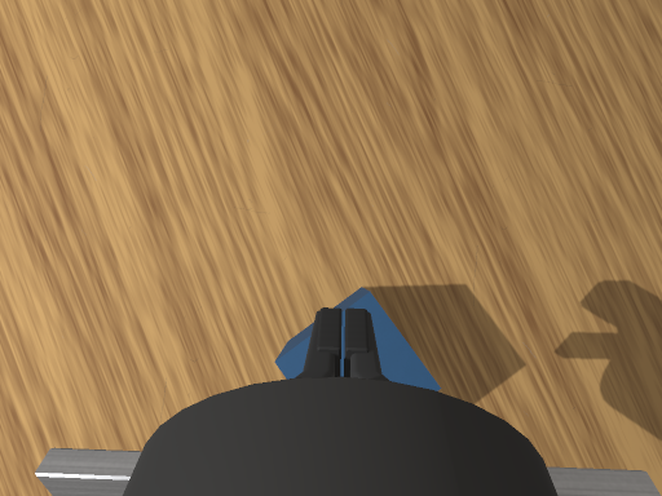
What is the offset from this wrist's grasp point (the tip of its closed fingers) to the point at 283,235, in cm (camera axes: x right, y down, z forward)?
(-3.5, -3.3, 14.1)

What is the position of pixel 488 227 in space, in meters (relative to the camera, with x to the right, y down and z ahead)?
(0.104, -0.013, 0.265)

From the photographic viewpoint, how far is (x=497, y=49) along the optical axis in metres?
0.272

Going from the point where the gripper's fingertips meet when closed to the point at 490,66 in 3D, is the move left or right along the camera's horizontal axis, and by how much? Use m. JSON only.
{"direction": "right", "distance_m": 0.105}

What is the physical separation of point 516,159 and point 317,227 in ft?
0.464

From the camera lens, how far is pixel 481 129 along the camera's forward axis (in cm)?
26.9

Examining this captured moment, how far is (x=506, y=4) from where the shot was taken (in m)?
0.274

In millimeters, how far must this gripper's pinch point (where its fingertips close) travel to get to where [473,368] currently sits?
171

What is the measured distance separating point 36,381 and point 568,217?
0.367m

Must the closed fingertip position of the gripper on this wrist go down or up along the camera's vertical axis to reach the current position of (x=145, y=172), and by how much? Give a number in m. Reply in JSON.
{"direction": "up", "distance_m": 0.076}

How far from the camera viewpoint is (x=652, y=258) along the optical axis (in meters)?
0.263

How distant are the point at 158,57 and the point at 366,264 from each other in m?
0.201

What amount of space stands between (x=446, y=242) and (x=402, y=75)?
11.7 centimetres

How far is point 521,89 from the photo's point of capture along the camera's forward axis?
27.0 centimetres

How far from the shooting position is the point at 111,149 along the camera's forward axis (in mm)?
270

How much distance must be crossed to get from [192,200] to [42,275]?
0.111 metres

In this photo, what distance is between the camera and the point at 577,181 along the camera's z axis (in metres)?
0.266

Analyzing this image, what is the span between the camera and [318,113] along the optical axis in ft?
0.886

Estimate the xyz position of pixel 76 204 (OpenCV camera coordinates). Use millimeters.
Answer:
(-171, -29, 268)

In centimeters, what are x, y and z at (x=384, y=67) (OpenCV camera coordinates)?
(3.7, -12.3, 27.2)

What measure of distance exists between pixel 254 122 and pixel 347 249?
0.352ft

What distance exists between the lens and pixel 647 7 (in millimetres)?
273
